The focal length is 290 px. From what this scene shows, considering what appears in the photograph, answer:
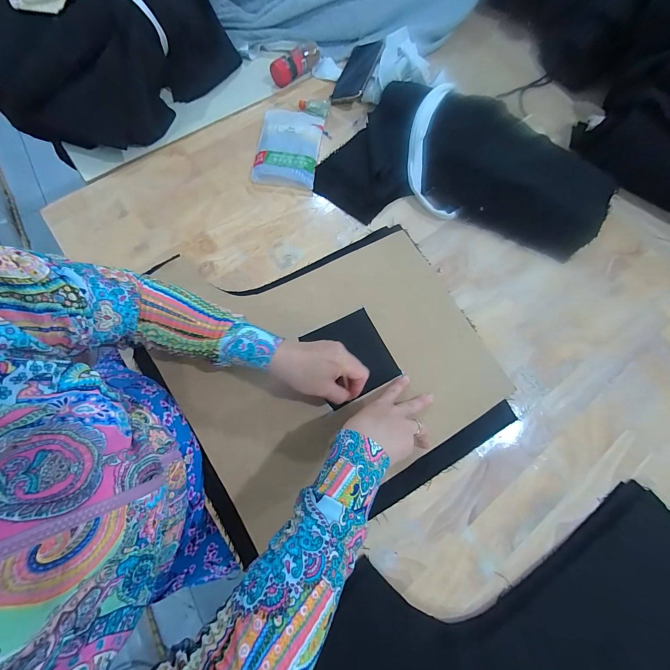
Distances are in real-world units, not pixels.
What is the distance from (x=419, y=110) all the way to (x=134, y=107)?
0.514 meters

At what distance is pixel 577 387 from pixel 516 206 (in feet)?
0.980

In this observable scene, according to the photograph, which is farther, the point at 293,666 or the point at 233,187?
the point at 233,187

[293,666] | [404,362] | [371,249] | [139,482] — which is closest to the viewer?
[293,666]

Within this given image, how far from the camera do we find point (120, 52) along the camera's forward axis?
48.1 centimetres

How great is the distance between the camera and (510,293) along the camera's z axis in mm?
468

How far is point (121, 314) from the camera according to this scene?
0.977ft

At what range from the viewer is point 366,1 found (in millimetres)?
605

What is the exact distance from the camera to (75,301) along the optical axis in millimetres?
249

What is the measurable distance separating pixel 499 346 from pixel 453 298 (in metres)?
0.101

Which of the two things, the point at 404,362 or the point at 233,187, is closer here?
the point at 404,362

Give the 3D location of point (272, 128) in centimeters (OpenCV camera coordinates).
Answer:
(-11.8, -39.1, 54.9)

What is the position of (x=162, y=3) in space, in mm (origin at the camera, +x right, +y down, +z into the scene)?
(-281, -541, 472)

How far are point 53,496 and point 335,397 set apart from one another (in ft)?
0.810

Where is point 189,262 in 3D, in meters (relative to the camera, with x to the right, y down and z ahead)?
(-0.235, -0.118, 0.467)

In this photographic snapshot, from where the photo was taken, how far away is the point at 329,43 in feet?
2.102

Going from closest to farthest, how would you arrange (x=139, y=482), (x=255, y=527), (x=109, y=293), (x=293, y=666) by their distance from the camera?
(x=293, y=666)
(x=139, y=482)
(x=109, y=293)
(x=255, y=527)

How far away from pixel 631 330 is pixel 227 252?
2.159 ft

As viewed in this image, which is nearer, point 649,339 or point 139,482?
point 139,482

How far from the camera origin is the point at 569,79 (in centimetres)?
61.1

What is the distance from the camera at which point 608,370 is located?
433 mm

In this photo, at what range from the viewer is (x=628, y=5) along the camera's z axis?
542 millimetres

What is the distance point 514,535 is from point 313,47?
0.920 m
